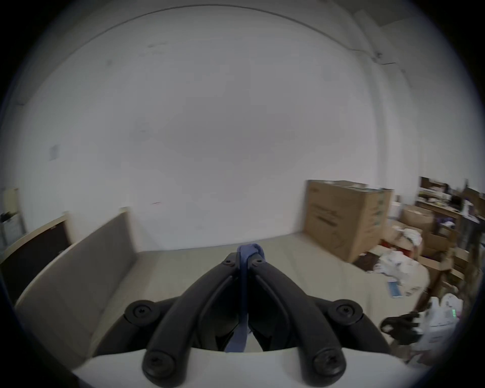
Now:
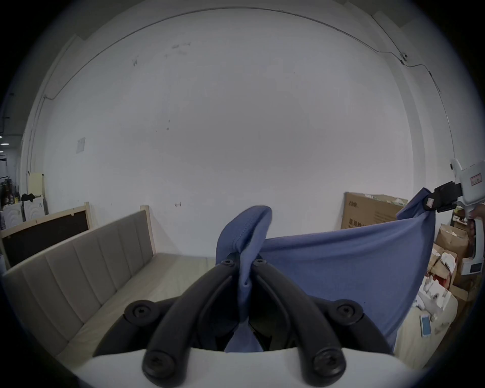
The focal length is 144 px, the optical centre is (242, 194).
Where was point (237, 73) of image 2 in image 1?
[207, 75]
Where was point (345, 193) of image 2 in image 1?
[308, 181]
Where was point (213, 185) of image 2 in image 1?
[187, 182]
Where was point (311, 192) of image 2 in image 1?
[276, 182]
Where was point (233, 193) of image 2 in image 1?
[206, 188]
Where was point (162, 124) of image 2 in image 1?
[135, 126]
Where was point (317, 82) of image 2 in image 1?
[282, 82]
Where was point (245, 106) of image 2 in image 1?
[214, 107]
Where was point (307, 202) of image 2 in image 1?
[272, 191]
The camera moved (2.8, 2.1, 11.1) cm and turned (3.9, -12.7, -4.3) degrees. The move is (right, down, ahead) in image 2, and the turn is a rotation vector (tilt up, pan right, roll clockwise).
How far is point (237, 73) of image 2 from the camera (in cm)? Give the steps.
Match in image 1: (207, 75)
Lens distortion: too large to triangulate
Depth ≈ 83.3 cm
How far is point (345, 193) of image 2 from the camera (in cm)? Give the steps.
Match in image 1: (308, 181)
Lens distortion: too large to triangulate
Depth ≈ 95.6 cm
